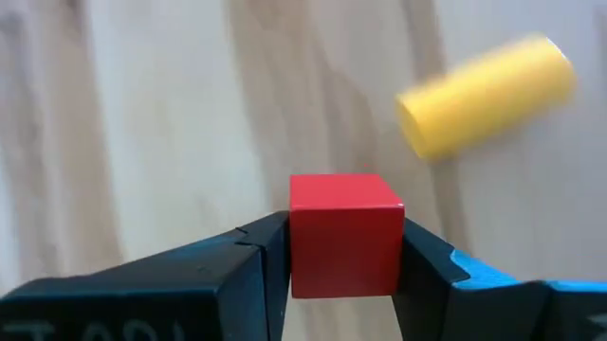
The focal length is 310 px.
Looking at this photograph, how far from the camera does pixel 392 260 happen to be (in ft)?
0.28

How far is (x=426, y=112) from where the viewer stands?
12.8 cm

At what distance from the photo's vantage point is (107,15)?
180 millimetres

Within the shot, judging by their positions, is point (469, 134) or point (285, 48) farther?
point (285, 48)

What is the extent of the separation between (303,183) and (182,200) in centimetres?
9.9

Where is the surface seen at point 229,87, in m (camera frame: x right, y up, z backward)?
(-0.042, 0.047, -0.167)

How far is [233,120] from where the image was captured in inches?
6.56

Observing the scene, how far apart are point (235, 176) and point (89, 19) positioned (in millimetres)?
132

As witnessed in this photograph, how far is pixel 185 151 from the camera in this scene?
17.1cm

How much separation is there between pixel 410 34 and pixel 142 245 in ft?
0.60

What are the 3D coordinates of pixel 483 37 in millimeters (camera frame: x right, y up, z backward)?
(85, 66, -147)

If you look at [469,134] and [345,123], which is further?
[345,123]

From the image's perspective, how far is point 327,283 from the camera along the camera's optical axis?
0.09 metres

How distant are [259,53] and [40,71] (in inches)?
5.53

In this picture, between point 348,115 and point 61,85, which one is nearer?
point 348,115

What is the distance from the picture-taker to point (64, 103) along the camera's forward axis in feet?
0.60

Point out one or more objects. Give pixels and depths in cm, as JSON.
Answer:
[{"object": "yellow block", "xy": [486, 95], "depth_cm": 12.4}, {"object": "red cube", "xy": [343, 232], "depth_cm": 8.2}]

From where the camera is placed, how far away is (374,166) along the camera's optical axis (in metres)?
0.15
